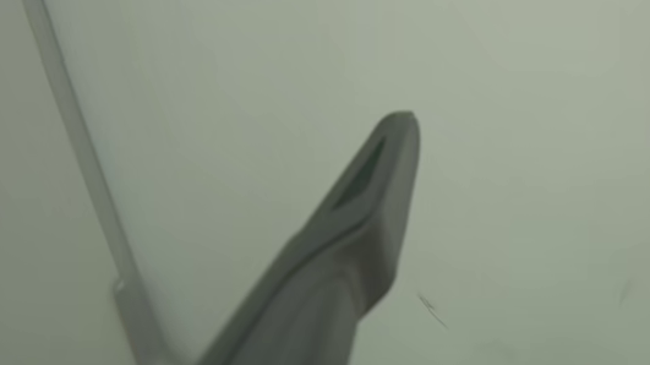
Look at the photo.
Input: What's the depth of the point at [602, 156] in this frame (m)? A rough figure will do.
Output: The camera sees the point at [602, 156] at a depth of 0.65 meters.
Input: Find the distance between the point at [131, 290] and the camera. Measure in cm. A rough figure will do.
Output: The point at [131, 290] appears at a camera distance of 108 centimeters.
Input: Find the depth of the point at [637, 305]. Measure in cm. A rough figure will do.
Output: From the viewpoint of this photo, the point at [637, 305] is 70 centimeters away.
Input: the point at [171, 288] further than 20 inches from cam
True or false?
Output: True
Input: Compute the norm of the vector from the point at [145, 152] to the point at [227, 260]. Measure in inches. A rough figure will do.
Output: The real-world distance between the point at [145, 152] and the point at [227, 260] is approximately 8 inches.
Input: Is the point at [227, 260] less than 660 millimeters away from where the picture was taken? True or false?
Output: False
